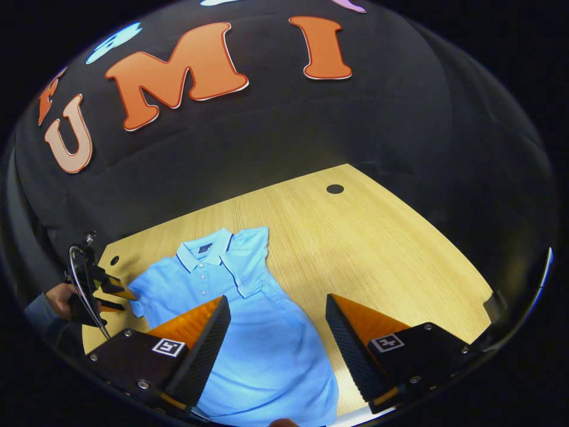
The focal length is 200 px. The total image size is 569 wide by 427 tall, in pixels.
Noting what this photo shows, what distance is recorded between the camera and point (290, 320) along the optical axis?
26.8cm

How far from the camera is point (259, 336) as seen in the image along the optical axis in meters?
0.250

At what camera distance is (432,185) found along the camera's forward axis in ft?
1.938

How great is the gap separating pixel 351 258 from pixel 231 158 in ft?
1.433

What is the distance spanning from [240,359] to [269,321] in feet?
0.306

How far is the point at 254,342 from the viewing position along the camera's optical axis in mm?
241

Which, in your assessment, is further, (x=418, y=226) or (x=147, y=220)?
(x=147, y=220)

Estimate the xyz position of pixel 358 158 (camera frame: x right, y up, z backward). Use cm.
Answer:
(28.3, 23.9, -66.1)

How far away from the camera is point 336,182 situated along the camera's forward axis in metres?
0.592

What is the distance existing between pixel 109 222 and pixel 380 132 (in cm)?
110.1

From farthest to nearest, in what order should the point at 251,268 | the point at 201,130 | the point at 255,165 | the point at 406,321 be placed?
the point at 255,165 → the point at 201,130 → the point at 251,268 → the point at 406,321

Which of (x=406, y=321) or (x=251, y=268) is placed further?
(x=251, y=268)

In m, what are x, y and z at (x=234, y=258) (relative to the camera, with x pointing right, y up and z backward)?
(-0.110, -0.112, -0.399)

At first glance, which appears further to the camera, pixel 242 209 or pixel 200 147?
pixel 242 209

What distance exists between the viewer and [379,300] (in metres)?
0.269

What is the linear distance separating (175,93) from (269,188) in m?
0.454

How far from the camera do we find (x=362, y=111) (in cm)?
50.2

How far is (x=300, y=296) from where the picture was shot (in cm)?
31.0

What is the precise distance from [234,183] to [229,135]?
0.606ft

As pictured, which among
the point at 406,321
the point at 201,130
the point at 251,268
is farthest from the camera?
the point at 201,130

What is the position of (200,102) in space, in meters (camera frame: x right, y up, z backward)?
(-0.202, 0.314, -0.362)

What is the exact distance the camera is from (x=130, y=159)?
0.395 meters

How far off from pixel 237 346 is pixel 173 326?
0.751 ft
